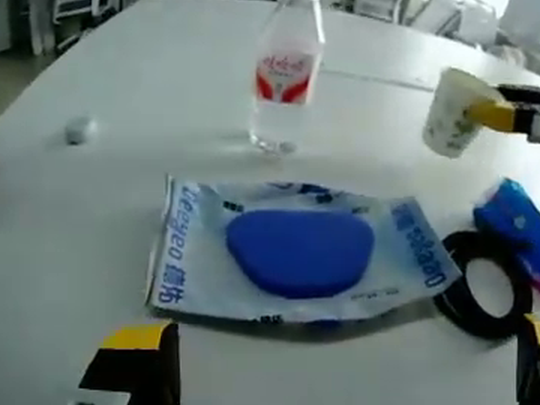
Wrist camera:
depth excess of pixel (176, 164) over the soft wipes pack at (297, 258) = 7.5 cm
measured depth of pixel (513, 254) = 23.0 cm
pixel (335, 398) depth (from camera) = 16.1 cm
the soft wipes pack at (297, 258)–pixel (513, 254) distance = 20.5 cm
